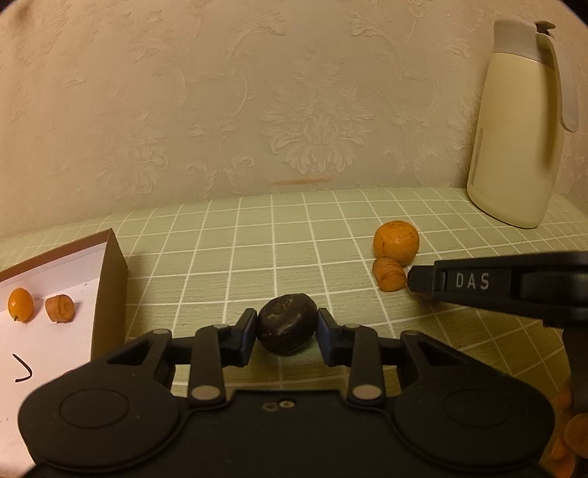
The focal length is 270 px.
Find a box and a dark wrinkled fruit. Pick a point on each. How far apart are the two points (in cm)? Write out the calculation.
Box: pixel (110, 279), depth ≈ 17.0 cm
Dark wrinkled fruit: pixel (286, 329), depth ≈ 13.3 cm
Offset across the image ≈ 13.2 cm
Depth offset = 17.0 - 13.3 = 3.7 cm
Straight-line distance = √(offset across the image² + depth offset²) = √(13.2² + 3.7²) = 13.7 cm
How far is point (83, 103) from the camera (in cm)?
25.1
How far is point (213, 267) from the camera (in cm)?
22.9
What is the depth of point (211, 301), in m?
0.198
